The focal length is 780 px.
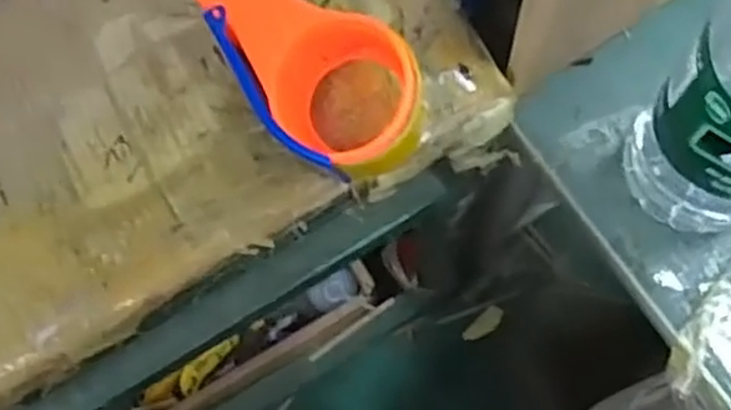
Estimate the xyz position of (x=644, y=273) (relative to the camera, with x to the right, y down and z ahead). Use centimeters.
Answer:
(19.4, 4.8, 53.7)

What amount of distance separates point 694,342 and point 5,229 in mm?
454

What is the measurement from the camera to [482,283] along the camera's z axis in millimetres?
1300

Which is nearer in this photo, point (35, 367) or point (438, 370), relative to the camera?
point (35, 367)

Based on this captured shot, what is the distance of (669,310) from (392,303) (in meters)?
0.633

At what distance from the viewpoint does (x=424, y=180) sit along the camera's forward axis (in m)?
0.641

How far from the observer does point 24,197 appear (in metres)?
0.496

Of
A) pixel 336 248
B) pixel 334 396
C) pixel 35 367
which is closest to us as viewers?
pixel 35 367

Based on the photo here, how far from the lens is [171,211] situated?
18.74 inches

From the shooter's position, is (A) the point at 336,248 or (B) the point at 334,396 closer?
(A) the point at 336,248

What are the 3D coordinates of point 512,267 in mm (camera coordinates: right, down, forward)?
(244, 104, 1290)

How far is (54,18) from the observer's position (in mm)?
524

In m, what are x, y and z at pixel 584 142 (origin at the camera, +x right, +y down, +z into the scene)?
(0.158, -0.044, 0.563)

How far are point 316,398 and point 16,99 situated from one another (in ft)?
2.578

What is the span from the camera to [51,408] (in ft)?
1.973

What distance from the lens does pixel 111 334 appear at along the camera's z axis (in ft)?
1.548

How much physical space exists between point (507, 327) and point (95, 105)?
86.3cm

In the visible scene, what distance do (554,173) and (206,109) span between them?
0.248 metres

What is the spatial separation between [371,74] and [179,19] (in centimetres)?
13.6

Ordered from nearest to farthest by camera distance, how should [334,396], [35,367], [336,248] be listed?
[35,367] < [336,248] < [334,396]

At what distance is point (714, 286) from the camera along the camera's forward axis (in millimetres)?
523

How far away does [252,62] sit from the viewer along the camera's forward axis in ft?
1.424

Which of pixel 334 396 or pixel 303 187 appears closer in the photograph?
pixel 303 187
